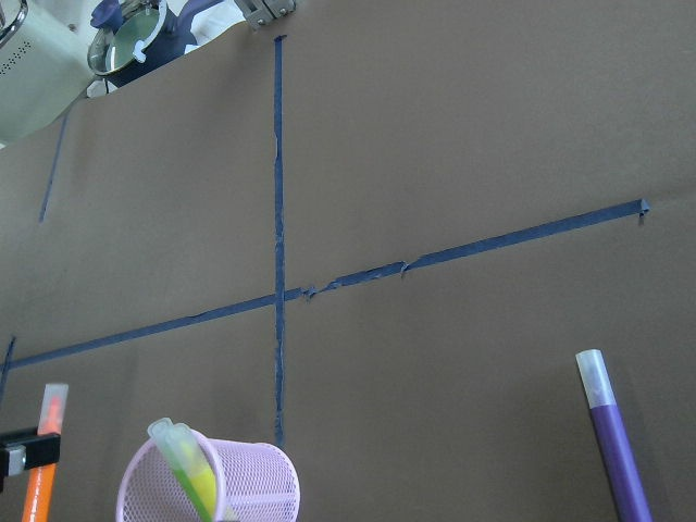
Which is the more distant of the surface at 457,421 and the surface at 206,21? The surface at 206,21 is the farther one.
